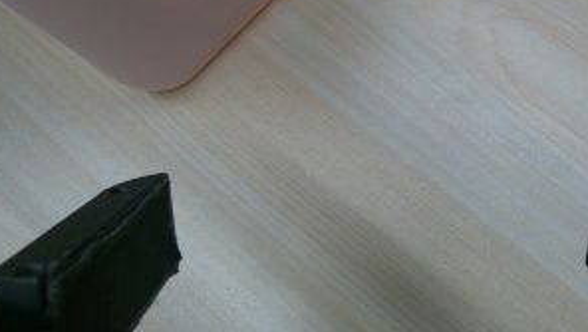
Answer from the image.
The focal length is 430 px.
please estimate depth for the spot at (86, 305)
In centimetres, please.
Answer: 6.7
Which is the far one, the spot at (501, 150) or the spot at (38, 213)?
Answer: spot at (38, 213)
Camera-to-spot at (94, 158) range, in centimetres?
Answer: 17.7
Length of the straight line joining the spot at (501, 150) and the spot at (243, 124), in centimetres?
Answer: 9.8
